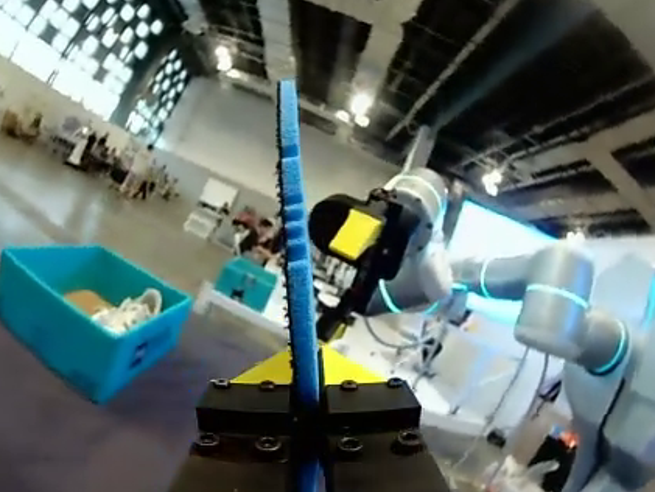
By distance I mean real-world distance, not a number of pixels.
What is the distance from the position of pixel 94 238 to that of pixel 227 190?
4.201 m

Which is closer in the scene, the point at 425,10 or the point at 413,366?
the point at 413,366

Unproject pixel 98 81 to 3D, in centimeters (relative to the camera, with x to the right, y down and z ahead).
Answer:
(-557.6, -393.6, 586.4)

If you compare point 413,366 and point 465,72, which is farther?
point 465,72

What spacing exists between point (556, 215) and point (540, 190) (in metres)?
0.739

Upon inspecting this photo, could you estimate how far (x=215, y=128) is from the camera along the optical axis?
792.2 cm

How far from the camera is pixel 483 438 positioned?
2756 mm

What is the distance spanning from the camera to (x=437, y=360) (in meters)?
3.780

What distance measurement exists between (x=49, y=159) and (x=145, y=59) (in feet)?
12.260

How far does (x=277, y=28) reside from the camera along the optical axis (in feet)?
19.360

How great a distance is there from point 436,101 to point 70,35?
8374 millimetres

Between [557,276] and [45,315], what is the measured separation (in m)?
0.819

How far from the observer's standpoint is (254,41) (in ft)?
21.880

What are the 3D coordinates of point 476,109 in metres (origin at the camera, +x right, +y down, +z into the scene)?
(3.096, -2.714, 5.826)

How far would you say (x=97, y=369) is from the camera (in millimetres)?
383

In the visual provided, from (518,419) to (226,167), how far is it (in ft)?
26.054

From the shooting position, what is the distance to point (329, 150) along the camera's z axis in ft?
25.963

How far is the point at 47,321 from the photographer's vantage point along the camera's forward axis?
1.220 ft

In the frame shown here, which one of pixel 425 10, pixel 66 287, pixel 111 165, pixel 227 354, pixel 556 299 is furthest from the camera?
pixel 111 165

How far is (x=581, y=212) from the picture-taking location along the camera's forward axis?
5.808 meters

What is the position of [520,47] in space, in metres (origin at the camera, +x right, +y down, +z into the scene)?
(3.240, -3.155, 3.987)

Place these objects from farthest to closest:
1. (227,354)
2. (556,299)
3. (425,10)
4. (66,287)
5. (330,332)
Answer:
(425,10)
(227,354)
(66,287)
(556,299)
(330,332)

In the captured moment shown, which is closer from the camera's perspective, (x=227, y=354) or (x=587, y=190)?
(x=227, y=354)
